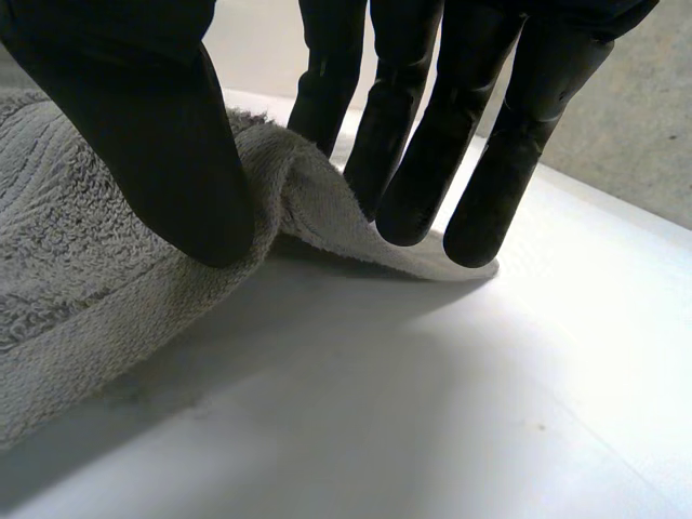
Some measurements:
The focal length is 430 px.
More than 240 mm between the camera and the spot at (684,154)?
Yes.
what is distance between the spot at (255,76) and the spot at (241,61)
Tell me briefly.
About 28 mm apart.
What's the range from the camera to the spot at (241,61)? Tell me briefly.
About 584 mm from the camera.
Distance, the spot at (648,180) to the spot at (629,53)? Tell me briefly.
They're about 186 mm apart.
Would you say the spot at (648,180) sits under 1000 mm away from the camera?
Yes.
